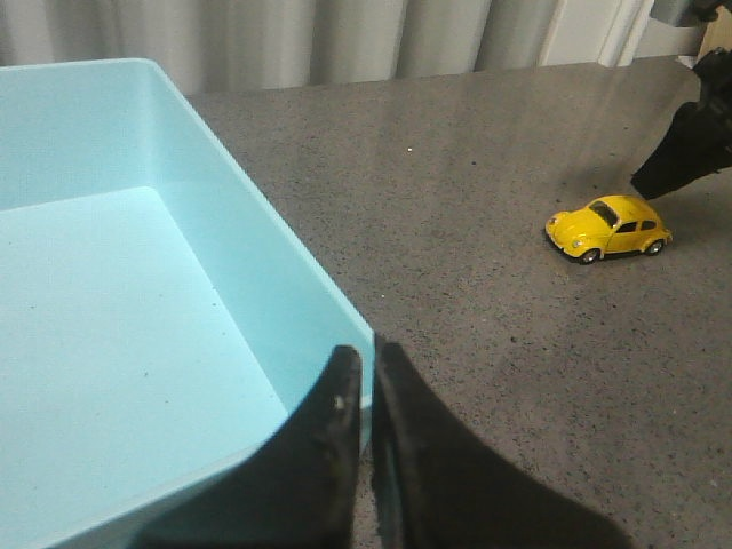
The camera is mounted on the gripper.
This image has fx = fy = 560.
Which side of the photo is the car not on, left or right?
Left.

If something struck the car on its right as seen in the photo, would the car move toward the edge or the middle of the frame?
The middle.

